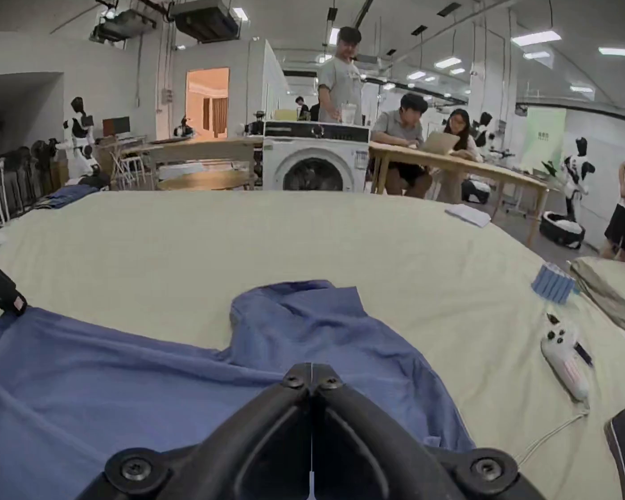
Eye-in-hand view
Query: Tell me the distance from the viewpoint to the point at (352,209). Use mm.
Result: 763 millimeters
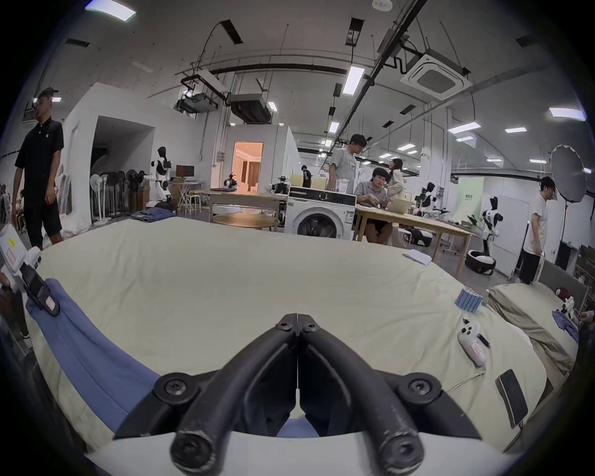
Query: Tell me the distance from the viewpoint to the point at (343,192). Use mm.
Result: 1481 millimeters
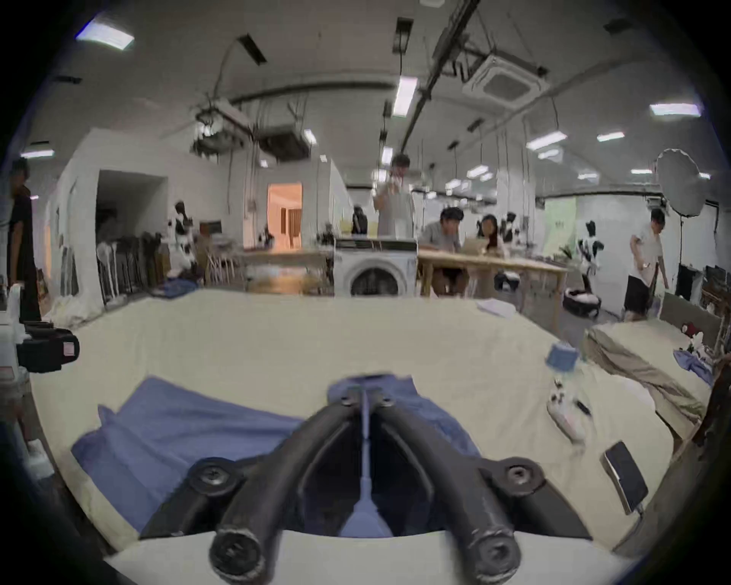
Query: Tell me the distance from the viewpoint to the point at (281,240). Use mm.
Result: 6186 millimeters
